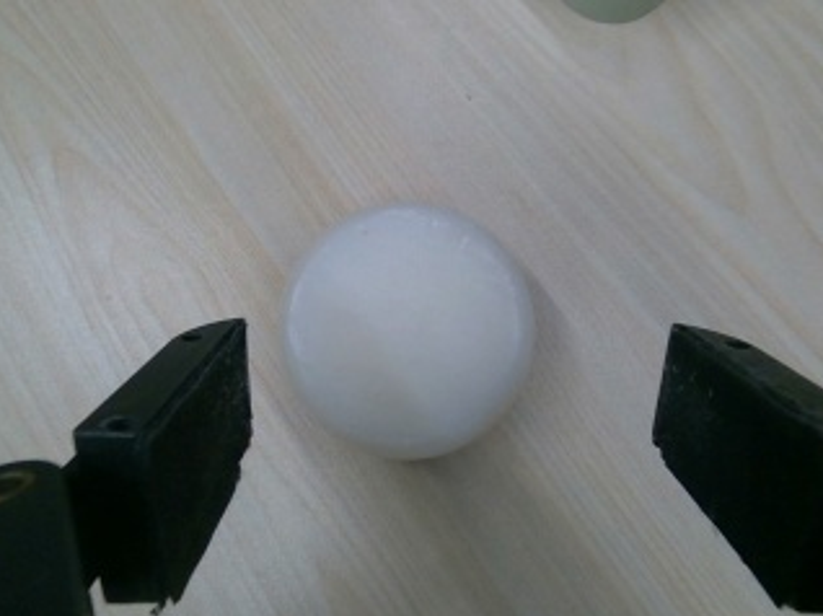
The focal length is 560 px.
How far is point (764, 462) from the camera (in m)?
0.072
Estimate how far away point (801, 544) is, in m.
0.067
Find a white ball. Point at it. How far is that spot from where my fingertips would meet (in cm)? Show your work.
Where the fingertips would meet: pixel (441, 353), depth ≈ 11.2 cm
White ball: pixel (407, 306), depth ≈ 13.7 cm
Ahead = object depth - fingertip depth = 13.7 - 11.2 = 2.5 cm
Right of the fingertips ≈ -0.6 cm
Down from the fingertips ≈ -1.0 cm
Straight-line distance = sqrt(ahead^2 + right^2 + down^2) = sqrt(2.5^2 + (-0.6)^2 + (-1.0)^2) = 2.8 cm
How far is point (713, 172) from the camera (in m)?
0.177
